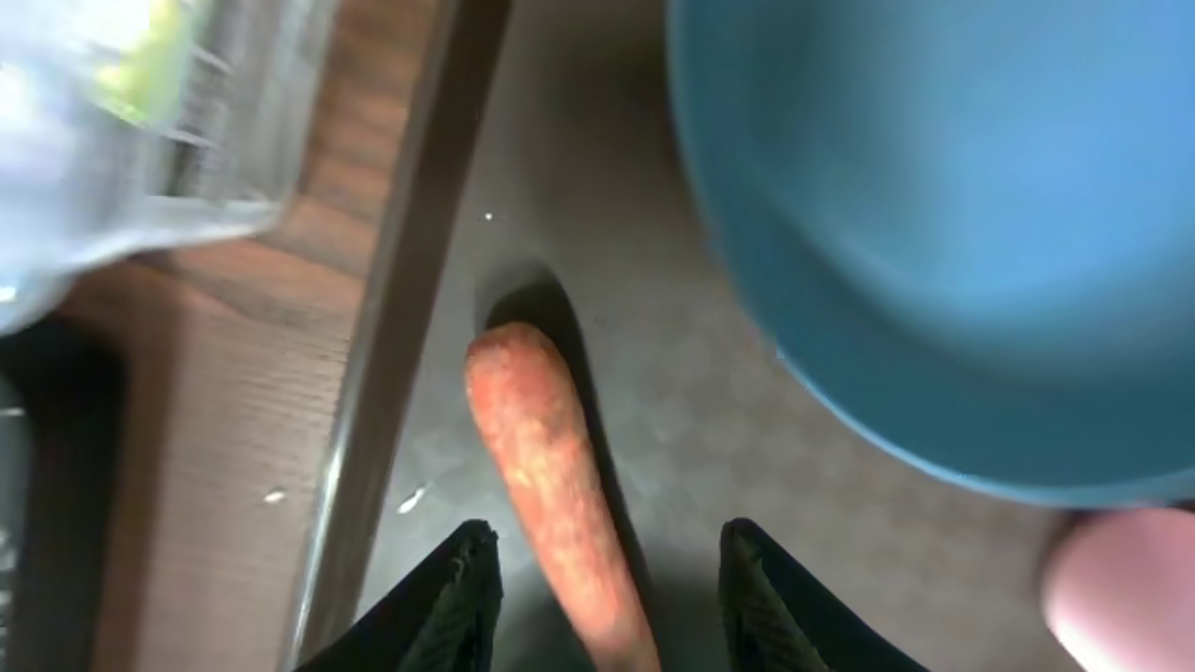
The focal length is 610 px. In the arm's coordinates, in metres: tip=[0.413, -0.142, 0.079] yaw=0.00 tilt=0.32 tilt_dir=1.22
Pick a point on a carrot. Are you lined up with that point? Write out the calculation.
Carrot: pixel (525, 404)
Spot straight below the gripper: (572, 439)
Error right in the picture ~ -0.011 m
Error up in the picture ~ 0.010 m
Picture right, in the arm's axes = (cos(yaw), sin(yaw)) = (cos(0.00), sin(0.00)) = (1.000, 0.000)
Picture up, in the arm's axes = (-sin(yaw), cos(yaw)) = (0.000, 1.000)
Move = error right * picture right + error up * picture up = -0.011 * (1.000, 0.000) + 0.010 * (0.000, 1.000) = (-0.011, 0.010) m
New position = tip + move = (0.413, -0.142) + (-0.011, 0.010) = (0.402, -0.132) m
Distance to move = sqrt((-0.011)**2 + 0.010**2) = 0.015 m
Lined up (within 0.02 m)? 0.015 < 0.02, so yes
